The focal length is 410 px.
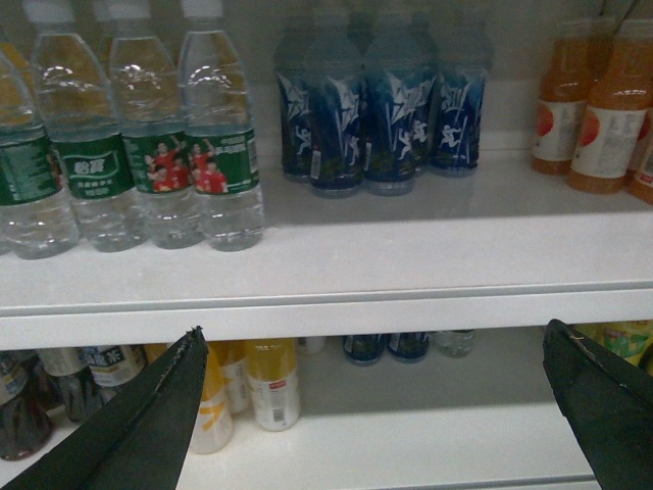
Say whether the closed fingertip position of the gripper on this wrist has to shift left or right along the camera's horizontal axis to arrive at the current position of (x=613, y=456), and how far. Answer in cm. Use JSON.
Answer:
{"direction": "right", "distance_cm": 4.7}

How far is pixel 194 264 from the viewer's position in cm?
39.2

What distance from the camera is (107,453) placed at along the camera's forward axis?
0.206 ft

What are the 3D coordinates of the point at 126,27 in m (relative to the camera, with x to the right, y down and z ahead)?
(-0.171, -0.188, 0.334)

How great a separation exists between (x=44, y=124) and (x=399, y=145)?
36.4 centimetres

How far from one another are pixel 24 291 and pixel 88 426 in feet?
1.210

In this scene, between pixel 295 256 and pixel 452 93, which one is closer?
pixel 295 256

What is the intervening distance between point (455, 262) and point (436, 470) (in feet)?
0.993

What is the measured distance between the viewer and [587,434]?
0.087m

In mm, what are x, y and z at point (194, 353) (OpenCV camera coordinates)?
(-31, 22, 91)

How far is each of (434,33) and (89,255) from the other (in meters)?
0.475

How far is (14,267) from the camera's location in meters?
0.392

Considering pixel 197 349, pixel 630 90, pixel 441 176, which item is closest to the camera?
pixel 197 349

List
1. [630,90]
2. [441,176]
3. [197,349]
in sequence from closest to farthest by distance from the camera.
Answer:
1. [197,349]
2. [630,90]
3. [441,176]

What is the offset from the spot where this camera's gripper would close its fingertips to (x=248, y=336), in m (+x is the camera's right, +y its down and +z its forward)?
(-0.081, 0.046, 0.246)

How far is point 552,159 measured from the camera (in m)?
0.574

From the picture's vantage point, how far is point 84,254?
41.2 cm

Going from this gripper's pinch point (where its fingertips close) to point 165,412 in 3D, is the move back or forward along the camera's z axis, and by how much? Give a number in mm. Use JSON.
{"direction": "back", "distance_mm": 22}

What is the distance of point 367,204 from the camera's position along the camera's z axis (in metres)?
0.513

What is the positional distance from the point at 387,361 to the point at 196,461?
0.319m

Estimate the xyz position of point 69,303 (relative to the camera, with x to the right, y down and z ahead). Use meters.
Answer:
(-0.222, 0.041, 0.342)

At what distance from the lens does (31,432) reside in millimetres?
531

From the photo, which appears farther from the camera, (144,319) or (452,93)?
(452,93)

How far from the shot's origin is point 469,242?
42.1cm

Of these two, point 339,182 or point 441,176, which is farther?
point 441,176

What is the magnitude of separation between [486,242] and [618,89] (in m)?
0.253

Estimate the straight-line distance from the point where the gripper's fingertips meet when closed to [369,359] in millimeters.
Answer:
586
